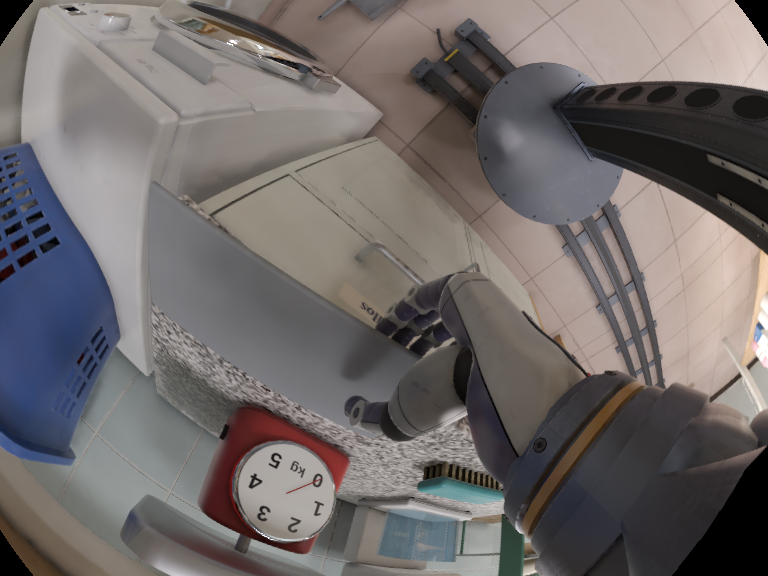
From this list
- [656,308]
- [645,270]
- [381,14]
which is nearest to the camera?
[381,14]

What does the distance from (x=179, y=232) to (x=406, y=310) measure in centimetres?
16.8

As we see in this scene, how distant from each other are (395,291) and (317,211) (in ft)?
0.445

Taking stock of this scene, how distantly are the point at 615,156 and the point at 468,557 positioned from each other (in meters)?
1.332

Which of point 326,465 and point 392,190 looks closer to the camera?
point 326,465

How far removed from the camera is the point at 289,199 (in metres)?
0.290

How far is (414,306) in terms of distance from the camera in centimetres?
18.1

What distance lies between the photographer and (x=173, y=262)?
16.6 cm

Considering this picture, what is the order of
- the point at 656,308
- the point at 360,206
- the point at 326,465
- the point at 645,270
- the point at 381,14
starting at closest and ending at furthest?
the point at 326,465 → the point at 360,206 → the point at 381,14 → the point at 645,270 → the point at 656,308

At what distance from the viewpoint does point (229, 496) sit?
0.626 feet

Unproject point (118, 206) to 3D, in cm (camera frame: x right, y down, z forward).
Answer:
(-25.6, -7.9, 16.6)

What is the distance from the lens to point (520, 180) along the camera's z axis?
2.021 ft

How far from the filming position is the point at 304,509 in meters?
0.218

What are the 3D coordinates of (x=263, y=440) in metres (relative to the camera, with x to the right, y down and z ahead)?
(-0.133, 0.168, 0.249)

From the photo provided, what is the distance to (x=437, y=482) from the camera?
0.839ft

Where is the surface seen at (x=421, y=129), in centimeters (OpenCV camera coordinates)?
(12.7, -53.6, 81.3)

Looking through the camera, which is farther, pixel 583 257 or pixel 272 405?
pixel 583 257

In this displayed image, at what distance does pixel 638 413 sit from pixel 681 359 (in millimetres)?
2409

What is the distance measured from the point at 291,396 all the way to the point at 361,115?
63.6 centimetres

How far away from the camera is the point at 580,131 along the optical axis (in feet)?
1.521

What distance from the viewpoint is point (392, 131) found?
2.742 ft

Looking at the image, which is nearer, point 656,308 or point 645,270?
point 645,270

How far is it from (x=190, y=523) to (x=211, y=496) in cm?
10.9
